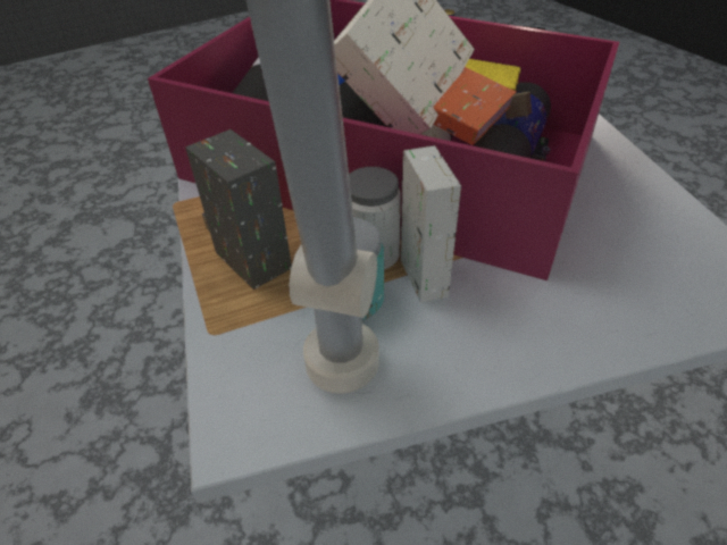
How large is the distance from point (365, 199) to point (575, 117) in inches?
20.25

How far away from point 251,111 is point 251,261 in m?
0.211

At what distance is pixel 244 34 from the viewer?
959mm

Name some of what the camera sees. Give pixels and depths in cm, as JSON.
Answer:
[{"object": "box", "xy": [428, 221], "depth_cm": 61.7}, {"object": "block", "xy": [519, 106], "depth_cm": 82.2}]

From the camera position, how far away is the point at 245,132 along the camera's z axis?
789 millimetres

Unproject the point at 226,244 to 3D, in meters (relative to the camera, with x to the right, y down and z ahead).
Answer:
(-0.176, -0.036, 0.729)

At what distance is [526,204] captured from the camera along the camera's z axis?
0.668 m

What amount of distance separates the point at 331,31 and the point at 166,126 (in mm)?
579

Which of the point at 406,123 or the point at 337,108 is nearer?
the point at 337,108

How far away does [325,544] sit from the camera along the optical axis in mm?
1348

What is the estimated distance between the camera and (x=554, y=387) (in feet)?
2.005

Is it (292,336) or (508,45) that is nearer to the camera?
(292,336)

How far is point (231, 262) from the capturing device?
2.468 feet

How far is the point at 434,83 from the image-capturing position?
0.769 meters

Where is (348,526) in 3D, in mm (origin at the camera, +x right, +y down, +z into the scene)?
(-37, 625, 1377)

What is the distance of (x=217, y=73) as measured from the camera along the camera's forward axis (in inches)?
36.35

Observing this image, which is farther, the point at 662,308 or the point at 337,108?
the point at 662,308

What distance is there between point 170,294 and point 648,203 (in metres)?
1.588
